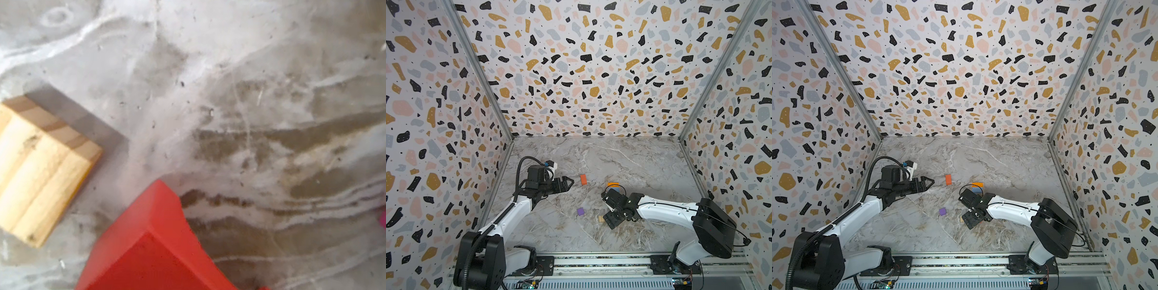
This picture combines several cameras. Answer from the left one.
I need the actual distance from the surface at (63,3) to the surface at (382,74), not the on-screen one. 9.8 cm
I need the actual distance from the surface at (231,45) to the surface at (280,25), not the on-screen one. 1.6 cm
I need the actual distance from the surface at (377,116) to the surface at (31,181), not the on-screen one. 10.5 cm
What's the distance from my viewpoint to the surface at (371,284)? 12.7 cm
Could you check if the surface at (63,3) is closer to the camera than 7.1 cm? no
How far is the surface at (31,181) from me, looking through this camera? 10.0 cm
